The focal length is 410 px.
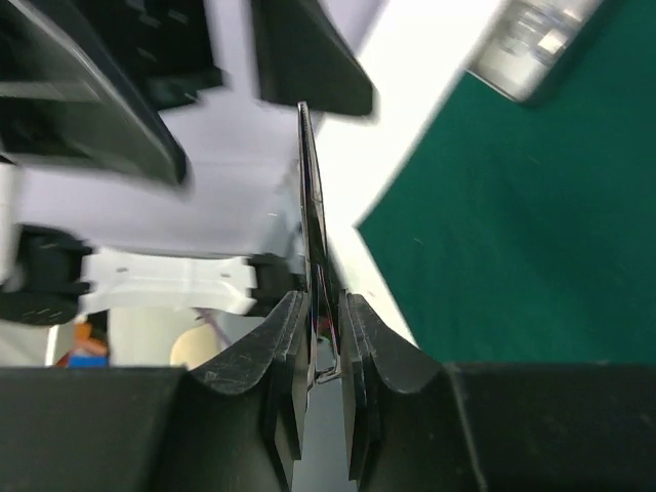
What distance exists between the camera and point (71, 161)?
0.425 ft

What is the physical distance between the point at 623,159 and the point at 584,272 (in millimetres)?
90

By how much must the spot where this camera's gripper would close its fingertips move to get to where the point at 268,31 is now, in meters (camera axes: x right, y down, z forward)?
(-0.022, -0.110, 0.022)

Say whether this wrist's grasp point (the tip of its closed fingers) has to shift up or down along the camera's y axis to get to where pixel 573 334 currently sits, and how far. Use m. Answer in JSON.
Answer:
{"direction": "down", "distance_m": 0.053}

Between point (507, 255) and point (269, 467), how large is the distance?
1.189 feet

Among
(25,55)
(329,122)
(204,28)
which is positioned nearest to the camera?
(25,55)

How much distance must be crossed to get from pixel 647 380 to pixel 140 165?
0.377ft

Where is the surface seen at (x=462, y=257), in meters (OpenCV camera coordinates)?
(0.142, 0.014, 0.419)

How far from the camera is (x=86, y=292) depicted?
0.424 meters

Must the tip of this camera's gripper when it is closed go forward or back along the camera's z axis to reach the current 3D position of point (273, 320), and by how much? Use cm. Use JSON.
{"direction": "back", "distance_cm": 4.0}

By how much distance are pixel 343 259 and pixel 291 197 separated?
0.239m

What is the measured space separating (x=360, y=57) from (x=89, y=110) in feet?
1.944

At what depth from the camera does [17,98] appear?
13.3cm

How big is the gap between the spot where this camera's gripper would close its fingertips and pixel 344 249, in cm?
46.4

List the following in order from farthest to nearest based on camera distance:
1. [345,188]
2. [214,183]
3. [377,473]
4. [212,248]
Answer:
[212,248] > [214,183] > [345,188] > [377,473]

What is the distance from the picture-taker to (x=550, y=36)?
1.177ft

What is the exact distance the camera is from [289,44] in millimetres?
167

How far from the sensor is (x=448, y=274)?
1.426 ft

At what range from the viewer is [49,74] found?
0.387 ft

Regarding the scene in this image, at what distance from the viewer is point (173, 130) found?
0.686 meters

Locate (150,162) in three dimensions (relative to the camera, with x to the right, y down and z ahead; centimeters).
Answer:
(-4.7, -2.2, 10.8)

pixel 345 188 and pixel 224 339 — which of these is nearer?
pixel 345 188

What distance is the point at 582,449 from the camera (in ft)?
0.093

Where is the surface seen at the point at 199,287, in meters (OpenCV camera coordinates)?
(-0.154, 0.052, 0.492)

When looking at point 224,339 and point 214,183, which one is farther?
point 214,183

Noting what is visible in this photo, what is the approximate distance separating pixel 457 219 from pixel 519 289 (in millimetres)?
102
